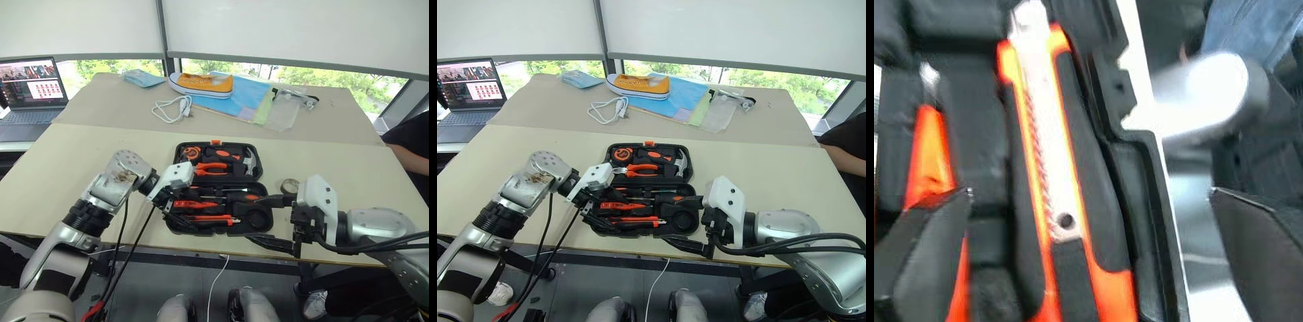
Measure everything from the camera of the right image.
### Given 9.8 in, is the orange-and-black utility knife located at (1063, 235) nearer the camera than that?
yes

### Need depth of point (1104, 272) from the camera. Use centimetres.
11.0 cm

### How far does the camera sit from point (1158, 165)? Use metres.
0.125 m

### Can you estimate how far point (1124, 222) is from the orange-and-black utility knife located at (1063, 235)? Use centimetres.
2.2 cm

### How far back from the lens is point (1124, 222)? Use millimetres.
121 mm

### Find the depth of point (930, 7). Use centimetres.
13.1 cm

